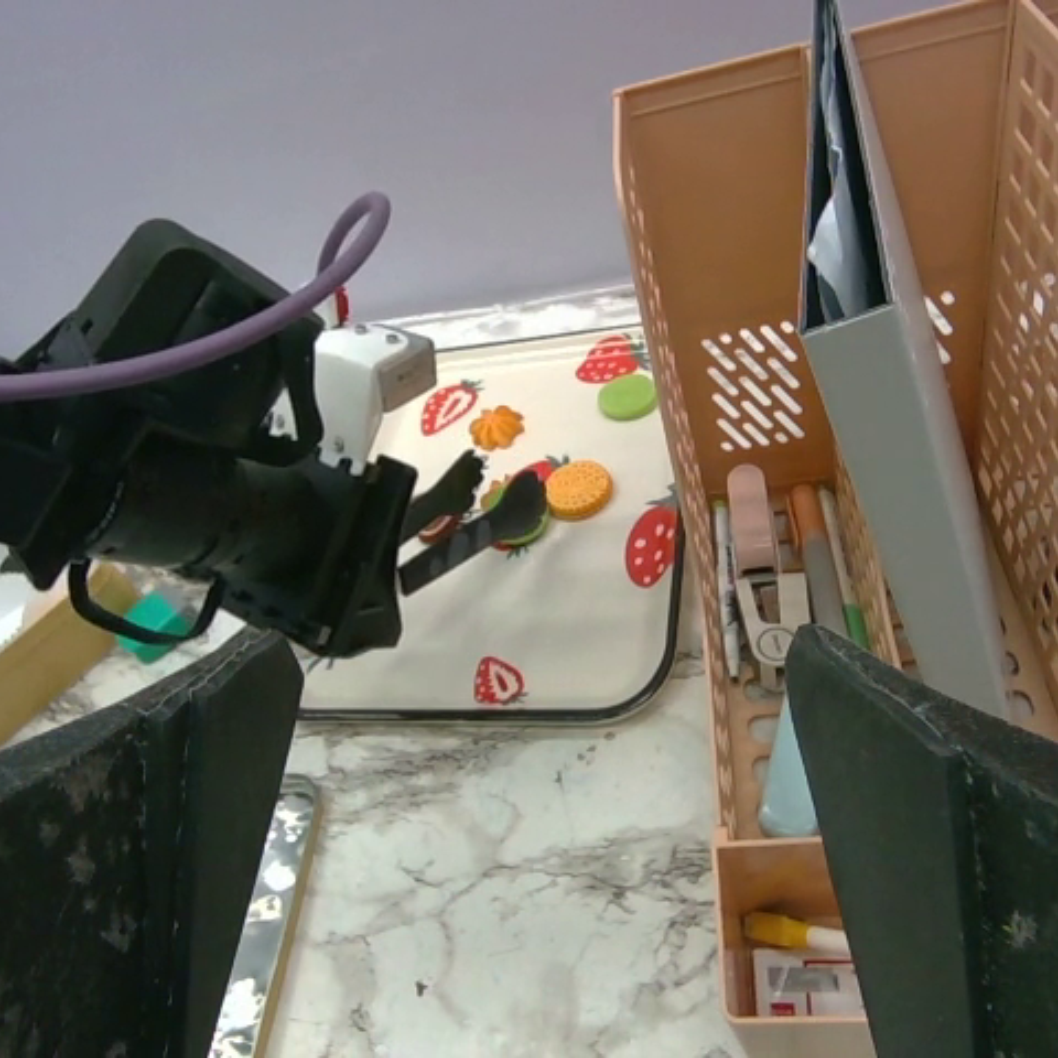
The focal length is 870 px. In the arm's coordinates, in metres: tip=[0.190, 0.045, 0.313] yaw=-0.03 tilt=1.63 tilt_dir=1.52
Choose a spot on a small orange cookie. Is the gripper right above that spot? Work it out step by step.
Small orange cookie: pixel (583, 486)
Where the gripper would land: (714, 1002)
Error right in the picture ≈ -0.056 m
Error up in the picture ≈ 0.346 m
Picture right, in the arm's axes = (cos(yaw), sin(yaw)) = (cos(-0.03), sin(-0.03)) = (1.000, -0.030)
Picture up, in the arm's axes = (-sin(yaw), cos(yaw)) = (0.030, 1.000)
Move = error right × picture right + error up × picture up = -0.056 × (1.000, -0.030) + 0.346 × (0.030, 1.000) = (-0.046, 0.348) m
Target = tip + move = (0.190, 0.045) + (-0.046, 0.348) = (0.144, 0.393) m
Distance to move = √((-0.046)² + 0.348²) = 0.351 m
Lined up (within 0.02 m)? 0.351 ≥ 0.02, so no
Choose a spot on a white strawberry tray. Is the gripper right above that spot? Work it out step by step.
White strawberry tray: pixel (552, 629)
Where the gripper would land: (714, 1002)
Error right in the picture ≈ -0.081 m
Error up in the picture ≈ 0.238 m
Picture right, in the arm's axes = (cos(yaw), sin(yaw)) = (cos(-0.03), sin(-0.03)) = (1.000, -0.030)
Picture up, in the arm's axes = (-sin(yaw), cos(yaw)) = (0.030, 1.000)
Move = error right × picture right + error up × picture up = -0.081 × (1.000, -0.030) + 0.238 × (0.030, 1.000) = (-0.074, 0.240) m
Target = tip + move = (0.190, 0.045) + (-0.074, 0.240) = (0.116, 0.285) m
Distance to move = √((-0.074)² + 0.240²) = 0.251 m
Lined up (within 0.02 m)? 0.251 ≥ 0.02, so no
